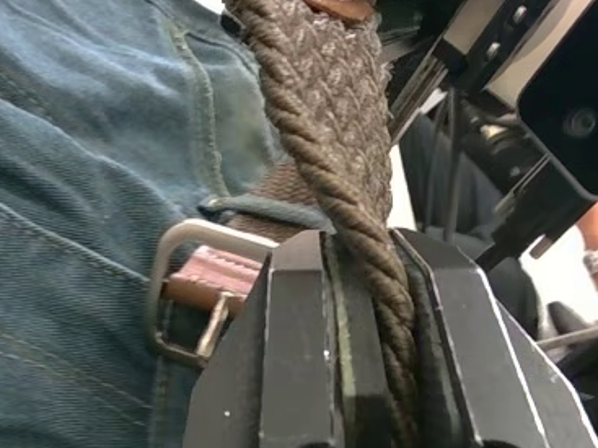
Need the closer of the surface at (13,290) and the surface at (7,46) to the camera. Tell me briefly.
Pretty sure it's the surface at (13,290).
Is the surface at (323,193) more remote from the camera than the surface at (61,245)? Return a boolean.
False
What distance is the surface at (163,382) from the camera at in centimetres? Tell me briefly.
Roughly 19.8 centimetres.
